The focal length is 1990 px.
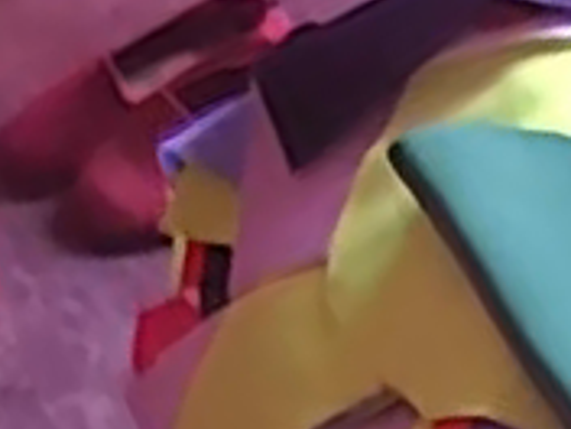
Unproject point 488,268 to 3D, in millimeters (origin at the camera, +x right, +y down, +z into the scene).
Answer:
(55, 14, 535)

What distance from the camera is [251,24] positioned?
133.9cm

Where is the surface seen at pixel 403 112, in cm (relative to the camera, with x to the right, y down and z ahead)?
(3.6, -3.1, 60.7)

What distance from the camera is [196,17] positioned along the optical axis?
4.412ft

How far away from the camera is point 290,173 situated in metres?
0.630

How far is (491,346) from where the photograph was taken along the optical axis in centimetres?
52.9

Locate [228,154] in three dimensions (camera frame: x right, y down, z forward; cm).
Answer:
(-1.8, -1.9, 65.5)

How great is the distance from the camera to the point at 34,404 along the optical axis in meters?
1.171

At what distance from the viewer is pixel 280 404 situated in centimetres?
59.0

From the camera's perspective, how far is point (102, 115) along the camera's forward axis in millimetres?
1304

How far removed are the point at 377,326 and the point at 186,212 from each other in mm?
119

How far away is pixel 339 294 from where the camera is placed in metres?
0.586

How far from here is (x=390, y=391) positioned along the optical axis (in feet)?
1.812
